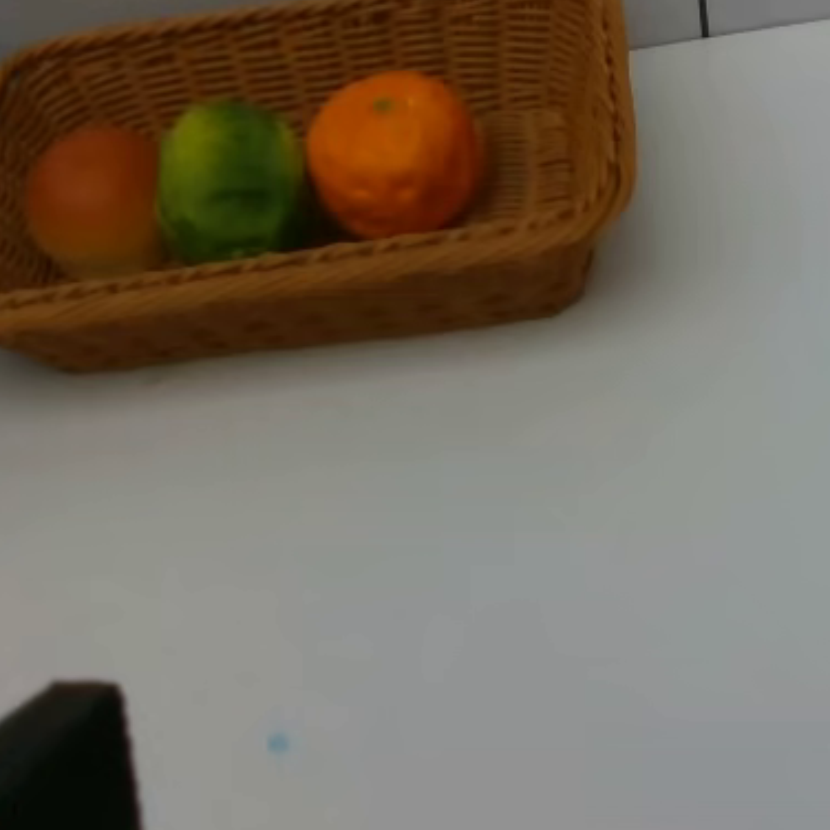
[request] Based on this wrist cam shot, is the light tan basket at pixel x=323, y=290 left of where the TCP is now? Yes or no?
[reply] yes
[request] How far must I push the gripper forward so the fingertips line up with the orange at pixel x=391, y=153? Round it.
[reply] Along the gripper's pointing direction, the orange at pixel x=391, y=153 lies ahead of the fingertips by 43 centimetres.
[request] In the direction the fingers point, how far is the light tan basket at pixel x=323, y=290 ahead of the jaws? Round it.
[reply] The approach depth from the fingertips to the light tan basket at pixel x=323, y=290 is about 37 centimetres.
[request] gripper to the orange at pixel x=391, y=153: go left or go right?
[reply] For alignment with the orange at pixel x=391, y=153, the direction of travel is left.
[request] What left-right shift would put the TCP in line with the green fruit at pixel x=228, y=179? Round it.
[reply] Relative to the jaws, the side-to-side position of the green fruit at pixel x=228, y=179 is 14 centimetres left.
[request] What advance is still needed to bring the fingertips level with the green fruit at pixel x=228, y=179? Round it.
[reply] The approach depth from the fingertips to the green fruit at pixel x=228, y=179 is about 41 centimetres.
